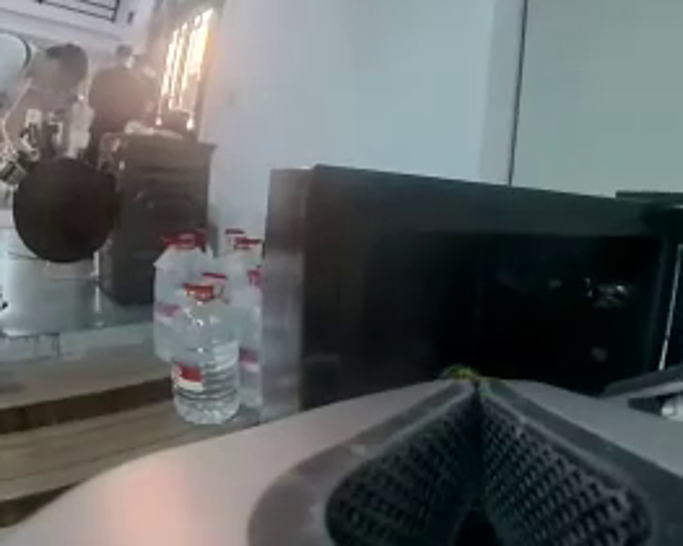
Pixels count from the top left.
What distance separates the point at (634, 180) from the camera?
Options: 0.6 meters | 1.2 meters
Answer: 1.2 meters
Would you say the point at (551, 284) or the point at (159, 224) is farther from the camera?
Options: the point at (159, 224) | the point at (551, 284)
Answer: the point at (159, 224)
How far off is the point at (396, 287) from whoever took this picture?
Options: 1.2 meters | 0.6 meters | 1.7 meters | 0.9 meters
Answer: 0.6 meters
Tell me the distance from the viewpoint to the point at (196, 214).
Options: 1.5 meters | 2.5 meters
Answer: 2.5 meters
